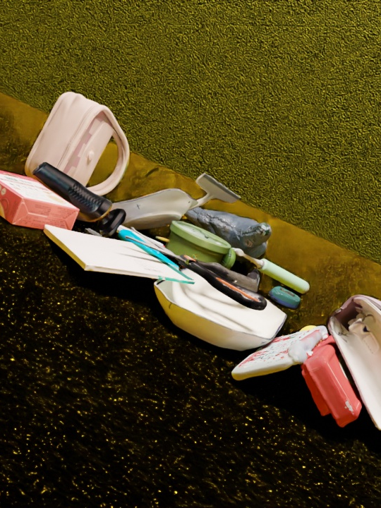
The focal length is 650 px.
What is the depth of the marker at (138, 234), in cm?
113.8
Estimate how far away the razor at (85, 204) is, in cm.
105.9
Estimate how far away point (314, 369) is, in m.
0.683
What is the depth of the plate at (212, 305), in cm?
85.7
